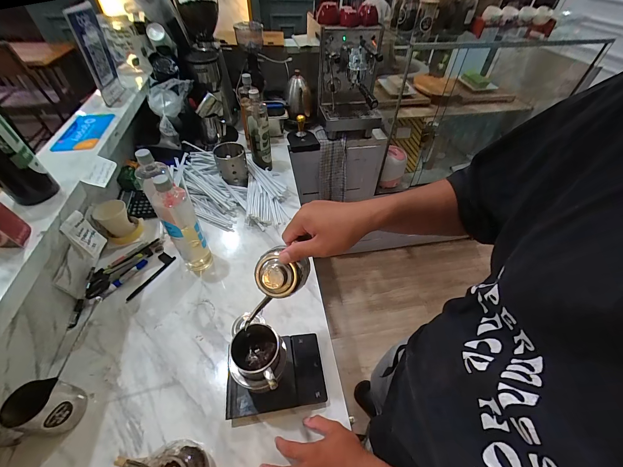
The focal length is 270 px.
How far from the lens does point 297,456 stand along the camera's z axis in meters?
0.427

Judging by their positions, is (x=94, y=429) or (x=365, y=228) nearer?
(x=365, y=228)

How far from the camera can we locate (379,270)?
5.581 feet

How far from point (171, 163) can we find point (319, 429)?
2.987 ft

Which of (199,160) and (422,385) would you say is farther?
(199,160)

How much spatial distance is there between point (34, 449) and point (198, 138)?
98.9 cm

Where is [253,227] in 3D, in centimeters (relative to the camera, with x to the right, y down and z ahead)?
(-17.3, -1.7, 80.0)

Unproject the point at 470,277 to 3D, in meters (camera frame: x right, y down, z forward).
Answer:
(1.029, 0.283, 1.721)

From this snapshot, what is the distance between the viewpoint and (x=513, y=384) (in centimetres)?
22.2

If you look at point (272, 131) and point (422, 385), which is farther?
point (272, 131)

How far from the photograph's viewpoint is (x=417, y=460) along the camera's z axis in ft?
0.965

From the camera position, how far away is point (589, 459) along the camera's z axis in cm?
19.1

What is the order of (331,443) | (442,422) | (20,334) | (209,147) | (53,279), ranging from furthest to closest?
(209,147) > (53,279) > (20,334) > (331,443) > (442,422)

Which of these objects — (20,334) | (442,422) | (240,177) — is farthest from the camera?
(240,177)

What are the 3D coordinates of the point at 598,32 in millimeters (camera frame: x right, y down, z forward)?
(1145, -804, 1063)

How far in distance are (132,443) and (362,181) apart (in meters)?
1.232

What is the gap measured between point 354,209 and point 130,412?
0.542 m

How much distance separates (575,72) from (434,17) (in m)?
0.942

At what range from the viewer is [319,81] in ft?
3.784

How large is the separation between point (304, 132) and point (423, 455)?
3.687 feet

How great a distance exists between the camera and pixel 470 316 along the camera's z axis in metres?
0.338

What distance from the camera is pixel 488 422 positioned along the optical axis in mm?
243

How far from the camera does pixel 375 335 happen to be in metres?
1.456
